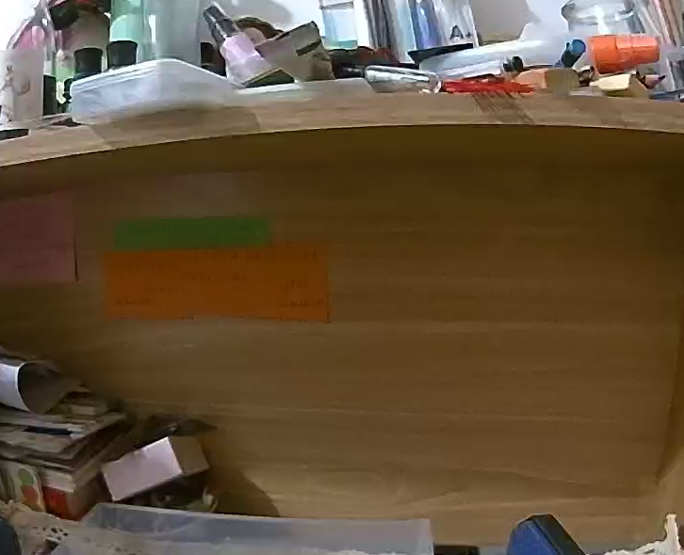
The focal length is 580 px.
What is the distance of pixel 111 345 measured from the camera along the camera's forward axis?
0.519m

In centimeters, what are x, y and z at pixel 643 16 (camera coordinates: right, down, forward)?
(20.7, -18.2, 32.8)

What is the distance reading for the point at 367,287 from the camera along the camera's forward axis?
1.598 ft

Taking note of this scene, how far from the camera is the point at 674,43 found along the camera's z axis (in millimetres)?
348

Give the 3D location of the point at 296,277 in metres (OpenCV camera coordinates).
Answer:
(-0.039, 0.000, 0.492)

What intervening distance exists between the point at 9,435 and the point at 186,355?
0.175 m

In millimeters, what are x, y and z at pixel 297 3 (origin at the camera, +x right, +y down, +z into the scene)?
(-33, -250, 484)

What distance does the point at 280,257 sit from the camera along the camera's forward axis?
0.492m

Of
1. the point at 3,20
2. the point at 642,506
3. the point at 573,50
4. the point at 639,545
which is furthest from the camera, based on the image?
the point at 642,506

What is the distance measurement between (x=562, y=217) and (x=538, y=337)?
0.336 ft

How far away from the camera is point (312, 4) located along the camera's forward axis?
0.482 m

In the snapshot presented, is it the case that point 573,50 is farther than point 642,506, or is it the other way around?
point 642,506

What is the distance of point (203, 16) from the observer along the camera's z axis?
38.9cm

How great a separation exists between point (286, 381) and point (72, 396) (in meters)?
0.210

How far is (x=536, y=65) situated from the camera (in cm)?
26.4

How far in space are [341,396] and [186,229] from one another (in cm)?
20.0

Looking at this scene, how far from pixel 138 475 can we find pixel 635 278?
0.458 metres

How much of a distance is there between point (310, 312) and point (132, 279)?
16.7cm

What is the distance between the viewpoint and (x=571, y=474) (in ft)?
1.583

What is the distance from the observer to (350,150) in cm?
36.4

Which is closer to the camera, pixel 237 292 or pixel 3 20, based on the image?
pixel 3 20

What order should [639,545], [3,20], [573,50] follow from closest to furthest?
[573,50] < [3,20] < [639,545]

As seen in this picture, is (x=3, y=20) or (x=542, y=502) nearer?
(x=3, y=20)
